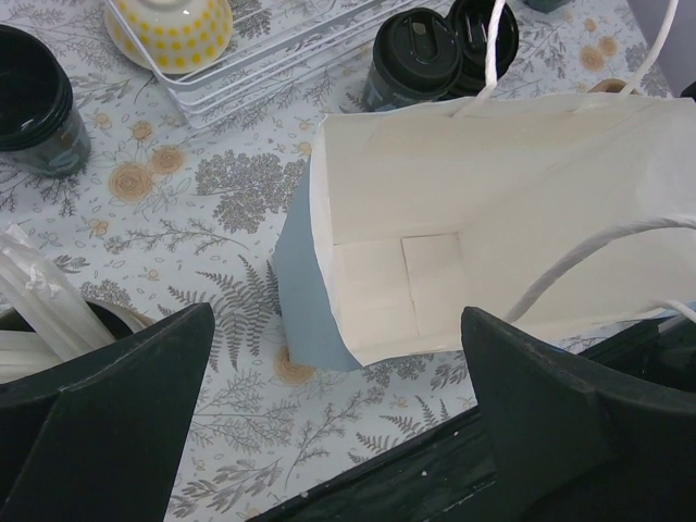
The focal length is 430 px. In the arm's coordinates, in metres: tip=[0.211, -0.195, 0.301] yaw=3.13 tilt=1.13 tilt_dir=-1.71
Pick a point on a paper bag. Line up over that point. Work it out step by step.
Paper bag: pixel (527, 168)
Where the gripper would land: (324, 321)
Offset right in the image ≈ 0.160 m
Offset up in the image ≈ 0.120 m
Image right, in the arm's axes = (cos(yaw), sin(yaw)) = (cos(3.13), sin(3.13)) = (-1.000, 0.012)
Image up, in the arm's axes = (-sin(yaw), cos(yaw)) = (-0.012, -1.000)
Move = offset right · image right + offset up · image up = 0.160 · (-1.000, 0.012) + 0.120 · (-0.012, -1.000) = (-0.161, -0.118) m
Target = tip + move = (0.211, -0.195) + (-0.161, -0.118) = (0.050, -0.313) m
Distance to move = √((-0.161)² + (-0.118)²) = 0.200 m
Lined up before moving (within 0.02 m)? 0.200 ≥ 0.02, so no
